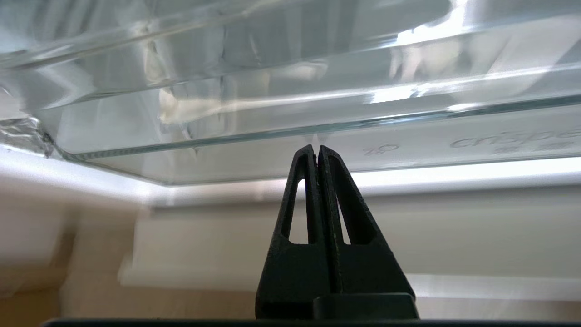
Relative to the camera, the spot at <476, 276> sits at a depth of 19.7 cm.
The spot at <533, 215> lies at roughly 19.7 cm from the camera.
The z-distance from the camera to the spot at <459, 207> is 21.2 cm.
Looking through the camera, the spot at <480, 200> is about 21.0 cm away.
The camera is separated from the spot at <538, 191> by 20.3 cm.
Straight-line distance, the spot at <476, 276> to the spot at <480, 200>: 5.3 cm.
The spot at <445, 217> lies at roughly 21.3 cm from the camera.
